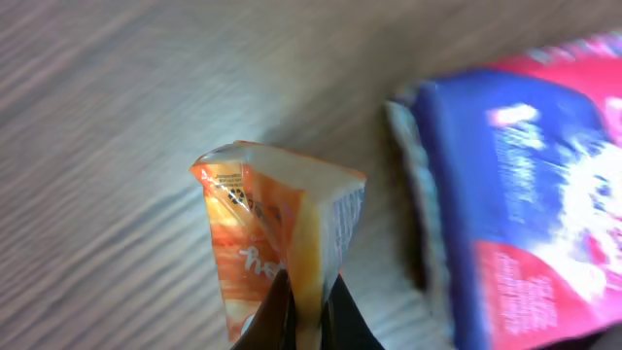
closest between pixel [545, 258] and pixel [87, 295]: Pixel [545, 258].
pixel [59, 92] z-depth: 16.4 centimeters.
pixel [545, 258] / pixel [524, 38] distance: 12.4 centimeters.
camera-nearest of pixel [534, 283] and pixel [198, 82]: Pixel [534, 283].
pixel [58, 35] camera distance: 16.1 centimeters.
